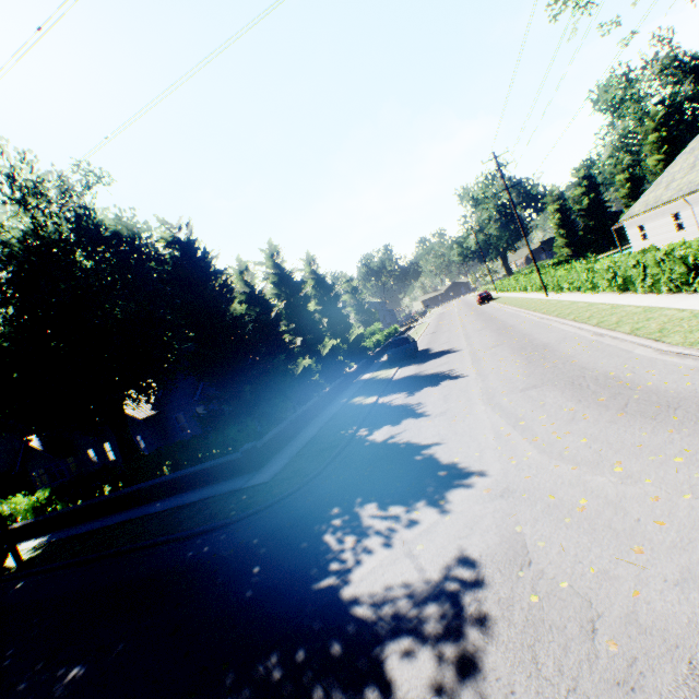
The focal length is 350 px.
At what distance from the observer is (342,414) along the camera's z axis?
15406 mm

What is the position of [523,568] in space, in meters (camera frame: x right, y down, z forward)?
(2.02, 2.54, 4.06)

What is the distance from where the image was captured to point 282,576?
5742 millimetres

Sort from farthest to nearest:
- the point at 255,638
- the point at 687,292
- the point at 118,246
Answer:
the point at 118,246
the point at 687,292
the point at 255,638

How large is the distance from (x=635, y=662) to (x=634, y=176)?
68.7 m

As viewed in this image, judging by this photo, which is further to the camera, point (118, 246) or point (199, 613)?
point (118, 246)

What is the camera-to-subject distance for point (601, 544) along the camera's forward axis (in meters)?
3.96

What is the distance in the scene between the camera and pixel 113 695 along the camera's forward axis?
15.3ft

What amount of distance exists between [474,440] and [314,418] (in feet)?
33.7

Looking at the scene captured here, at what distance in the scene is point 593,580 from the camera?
3.58 m

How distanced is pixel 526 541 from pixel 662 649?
1.65 m

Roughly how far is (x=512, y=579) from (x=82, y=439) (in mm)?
34804

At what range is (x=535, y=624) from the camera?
3.39m

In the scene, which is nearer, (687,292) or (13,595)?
(13,595)

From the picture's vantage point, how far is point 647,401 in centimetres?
654

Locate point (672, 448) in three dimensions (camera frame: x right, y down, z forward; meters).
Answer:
(4.64, 1.42, 5.02)

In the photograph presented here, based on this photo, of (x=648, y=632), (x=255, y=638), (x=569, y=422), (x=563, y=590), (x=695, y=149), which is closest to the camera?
(x=648, y=632)

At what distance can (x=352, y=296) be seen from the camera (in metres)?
73.9

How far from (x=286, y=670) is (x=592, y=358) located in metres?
10.4

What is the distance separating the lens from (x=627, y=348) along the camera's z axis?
9719mm

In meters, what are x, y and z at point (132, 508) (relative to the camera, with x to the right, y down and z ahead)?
(-8.63, 6.33, 13.91)

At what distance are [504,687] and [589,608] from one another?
3.63 ft
